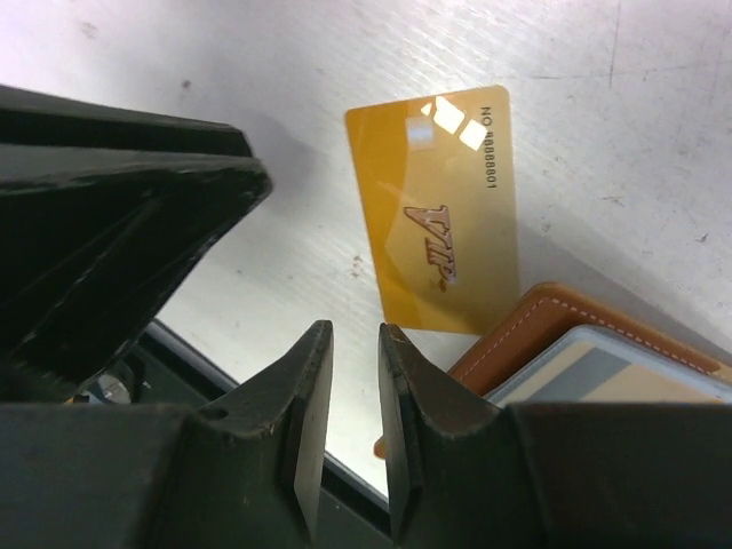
Project the fingertip-to-gold card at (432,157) vector onto the approach axis: how long is it? Answer: 4 cm
does the gripper's pointing line pass within 2.1 cm of the gold card Answer: No
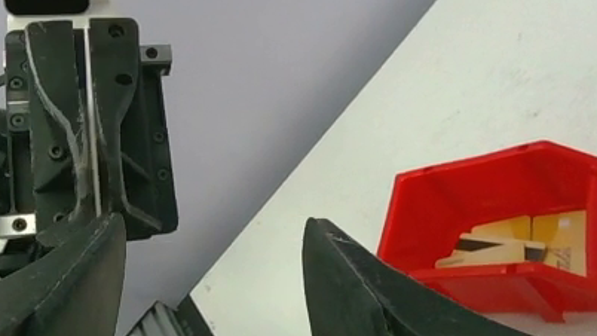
Project the fingertip-to-red plastic bin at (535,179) vector onto the approach axis: how long is it? Answer: 21 cm
